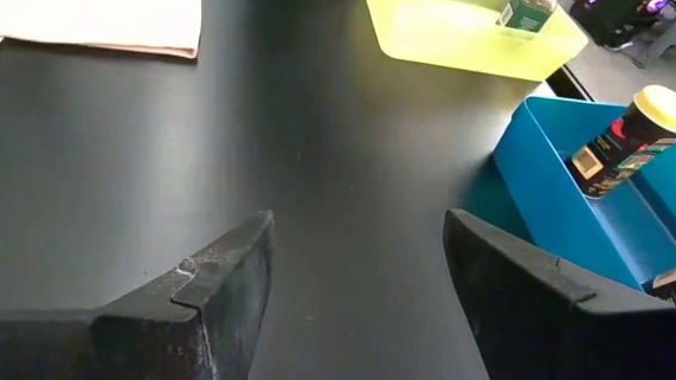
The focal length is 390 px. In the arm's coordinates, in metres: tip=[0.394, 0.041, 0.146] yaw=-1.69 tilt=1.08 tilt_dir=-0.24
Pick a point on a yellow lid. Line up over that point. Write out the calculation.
Yellow lid: at (661, 103)
Spot straight below the gripper: (291, 367)
Offset right in the picture ≈ 0.278 m
Offset up in the picture ≈ 0.186 m
Picture right, in the arm's axes = (cos(yaw), sin(yaw)) = (cos(-1.69), sin(-1.69)) = (-0.119, -0.993)
Picture up, in the arm's axes = (-sin(yaw), cos(yaw)) = (0.993, -0.119)
Move = offset right × picture right + offset up × picture up = 0.278 × (-0.119, -0.993) + 0.186 × (0.993, -0.119) = (0.152, -0.298) m
Goal = tip + move = (0.394, 0.041) + (0.152, -0.298) = (0.546, -0.257) m
Distance to move = √(0.152² + (-0.298)²) = 0.335 m
Already lined up (within 0.02 m)? 0.335 ≥ 0.02, so no
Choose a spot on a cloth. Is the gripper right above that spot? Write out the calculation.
Cloth: at (101, 0)
Spot straight below the gripper: (291, 367)
Offset right in the picture ≈ -0.206 m
Offset up in the picture ≈ 0.298 m
Picture right, in the arm's axes = (cos(yaw), sin(yaw)) = (cos(-1.69), sin(-1.69)) = (-0.119, -0.993)
Picture up, in the arm's axes = (-sin(yaw), cos(yaw)) = (0.993, -0.119)
Move = offset right × picture right + offset up × picture up = -0.206 × (-0.119, -0.993) + 0.298 × (0.993, -0.119) = (0.320, 0.169) m
Goal = tip + move = (0.394, 0.041) + (0.320, 0.169) = (0.714, 0.210) m
Distance to move = √(0.320² + 0.169²) = 0.362 m
Lined up (within 0.02 m)? 0.362 ≥ 0.02, so no
